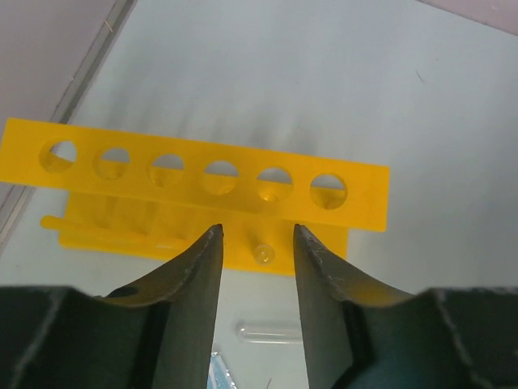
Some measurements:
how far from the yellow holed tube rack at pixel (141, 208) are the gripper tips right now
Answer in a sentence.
The yellow holed tube rack at pixel (141, 208) is located 140 millimeters from the end effector's fingertips.

